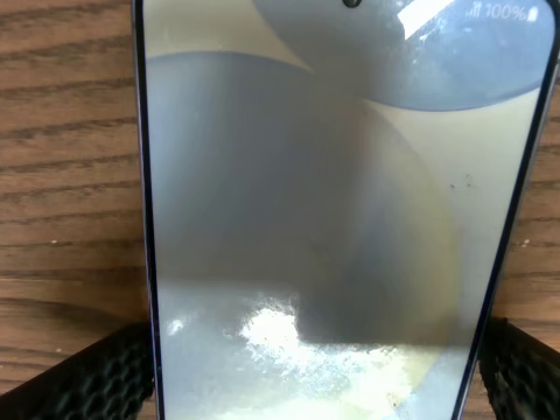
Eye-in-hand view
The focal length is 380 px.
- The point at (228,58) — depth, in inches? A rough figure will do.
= 3
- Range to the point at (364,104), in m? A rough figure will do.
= 0.07
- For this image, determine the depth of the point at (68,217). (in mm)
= 90
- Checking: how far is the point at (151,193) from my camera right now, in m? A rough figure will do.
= 0.08
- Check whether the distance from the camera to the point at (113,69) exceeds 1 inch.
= Yes
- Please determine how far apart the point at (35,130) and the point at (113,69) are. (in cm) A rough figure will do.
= 2
